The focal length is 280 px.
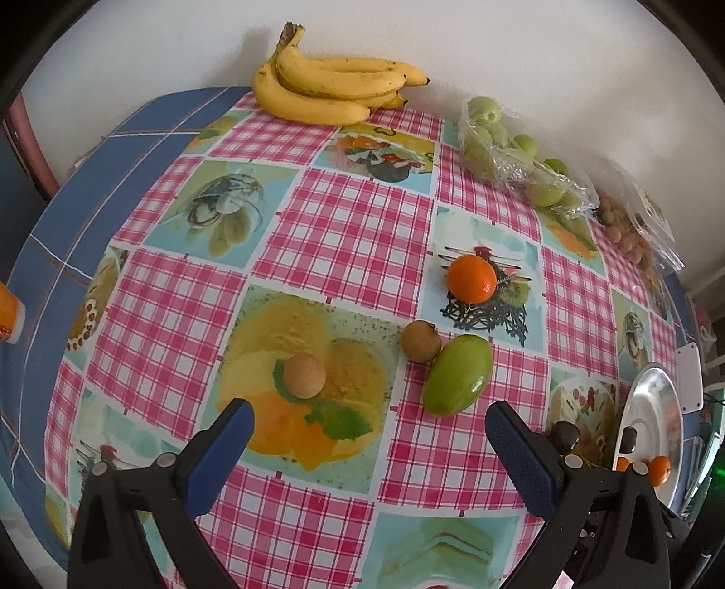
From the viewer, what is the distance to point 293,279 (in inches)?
7.49

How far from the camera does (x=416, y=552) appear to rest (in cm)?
13.3

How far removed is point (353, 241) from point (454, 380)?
12.7cm

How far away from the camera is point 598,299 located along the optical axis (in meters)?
0.235

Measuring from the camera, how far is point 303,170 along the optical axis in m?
0.231

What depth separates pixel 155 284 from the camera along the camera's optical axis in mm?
172

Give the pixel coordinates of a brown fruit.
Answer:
(420,340)

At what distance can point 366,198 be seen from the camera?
227 millimetres

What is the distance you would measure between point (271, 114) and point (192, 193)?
0.162m

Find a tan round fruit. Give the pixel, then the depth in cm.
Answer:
(305, 376), 14.9 cm

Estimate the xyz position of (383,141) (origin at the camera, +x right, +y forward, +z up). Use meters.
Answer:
(0.018, 0.271, 0.202)

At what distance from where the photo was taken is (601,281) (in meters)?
0.246

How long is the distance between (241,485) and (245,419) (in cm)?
8.0

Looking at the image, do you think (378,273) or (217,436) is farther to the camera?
(378,273)

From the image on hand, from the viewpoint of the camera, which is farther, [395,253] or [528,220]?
[528,220]

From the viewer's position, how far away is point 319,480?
14.6cm

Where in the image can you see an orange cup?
(9,312)

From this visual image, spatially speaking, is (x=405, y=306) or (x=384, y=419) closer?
(x=384, y=419)

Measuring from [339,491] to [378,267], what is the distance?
0.157 metres

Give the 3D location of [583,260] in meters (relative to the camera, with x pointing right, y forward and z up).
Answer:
(0.254, 0.250, 0.068)
